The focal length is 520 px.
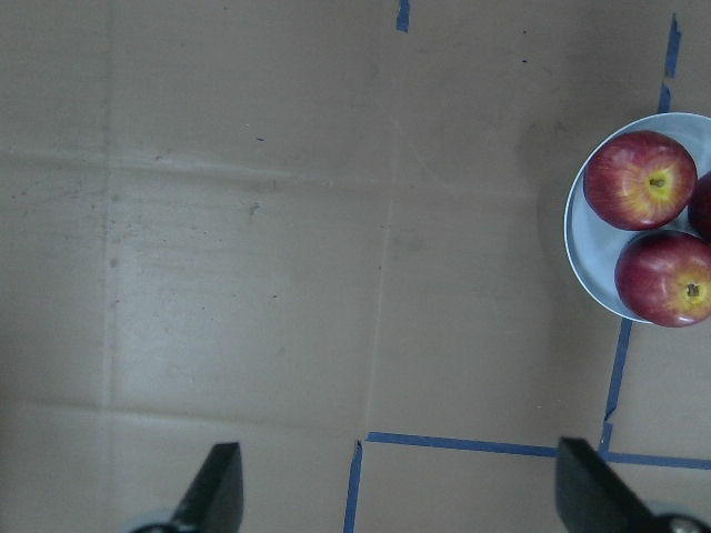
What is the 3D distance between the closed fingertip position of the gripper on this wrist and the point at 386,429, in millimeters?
351

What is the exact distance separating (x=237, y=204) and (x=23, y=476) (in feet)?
1.128

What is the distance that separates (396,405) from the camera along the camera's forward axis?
49.3 cm

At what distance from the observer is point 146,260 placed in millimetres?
472

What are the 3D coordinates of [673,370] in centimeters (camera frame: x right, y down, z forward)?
(30.0, 9.9, 48.8)

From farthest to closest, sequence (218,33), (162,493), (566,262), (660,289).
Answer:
(162,493) > (566,262) > (218,33) > (660,289)

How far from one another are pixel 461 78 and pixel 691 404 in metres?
0.378

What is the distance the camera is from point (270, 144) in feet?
1.501

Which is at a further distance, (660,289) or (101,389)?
(101,389)

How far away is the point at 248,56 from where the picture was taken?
0.447 metres

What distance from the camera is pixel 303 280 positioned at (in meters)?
0.475

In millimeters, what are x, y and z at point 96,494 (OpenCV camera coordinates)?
(-257, 224, 506)

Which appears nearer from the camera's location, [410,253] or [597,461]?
[597,461]

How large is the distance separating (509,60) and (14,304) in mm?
499

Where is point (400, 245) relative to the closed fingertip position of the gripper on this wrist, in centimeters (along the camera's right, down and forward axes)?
(2.7, -7.6, 31.1)

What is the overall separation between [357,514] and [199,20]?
48.0 centimetres

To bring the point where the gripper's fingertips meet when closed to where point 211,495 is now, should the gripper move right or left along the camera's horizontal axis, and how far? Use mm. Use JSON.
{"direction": "left", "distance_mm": 45}

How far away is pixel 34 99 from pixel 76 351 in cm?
23.0

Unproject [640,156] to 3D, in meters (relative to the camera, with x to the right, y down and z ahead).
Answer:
(0.215, -0.084, 0.393)

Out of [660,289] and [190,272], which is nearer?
[660,289]

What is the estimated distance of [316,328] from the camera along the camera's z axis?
1.580 feet

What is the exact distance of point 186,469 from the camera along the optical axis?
0.502m

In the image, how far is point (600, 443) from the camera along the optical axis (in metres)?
0.499

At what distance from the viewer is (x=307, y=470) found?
19.77 inches

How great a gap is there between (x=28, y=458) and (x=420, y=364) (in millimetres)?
392

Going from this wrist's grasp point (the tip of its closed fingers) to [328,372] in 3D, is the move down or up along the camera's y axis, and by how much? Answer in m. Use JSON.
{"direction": "down", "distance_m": 0.042}

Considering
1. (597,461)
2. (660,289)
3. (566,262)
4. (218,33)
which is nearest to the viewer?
(597,461)
